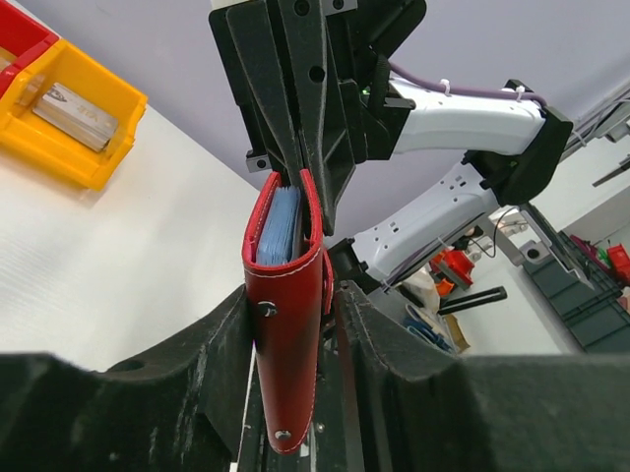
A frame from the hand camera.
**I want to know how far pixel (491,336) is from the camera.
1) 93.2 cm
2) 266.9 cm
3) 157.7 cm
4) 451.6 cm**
2

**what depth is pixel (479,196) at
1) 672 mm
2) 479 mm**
2

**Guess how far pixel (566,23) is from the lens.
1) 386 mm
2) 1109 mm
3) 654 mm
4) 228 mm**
3

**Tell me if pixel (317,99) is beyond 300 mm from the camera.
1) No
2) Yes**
1

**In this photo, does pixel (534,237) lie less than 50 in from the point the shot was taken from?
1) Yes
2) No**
1

